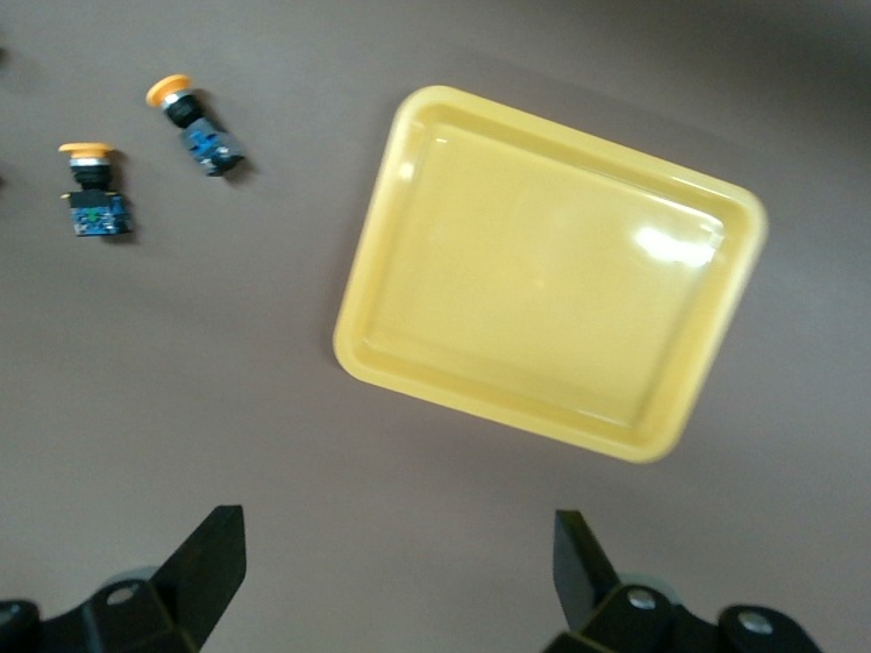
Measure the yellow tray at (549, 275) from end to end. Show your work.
Physical size ≈ 34.3 cm
Endpoints: (366, 220), (720, 338)
Apparent size = √((720 − 366)² + (338 − 220)²) = 373 px
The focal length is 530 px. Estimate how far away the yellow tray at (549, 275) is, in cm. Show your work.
Depth = focal length × physical size ÷ apparent size = 530 × 34.3 ÷ 373 = 48.7 cm
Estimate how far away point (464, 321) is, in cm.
50.2
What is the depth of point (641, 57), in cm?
45.8
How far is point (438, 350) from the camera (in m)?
0.507
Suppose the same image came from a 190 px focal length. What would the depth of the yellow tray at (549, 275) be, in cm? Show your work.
Depth = focal length × physical size ÷ apparent size = 190 × 34.3 ÷ 373 = 17.5 cm
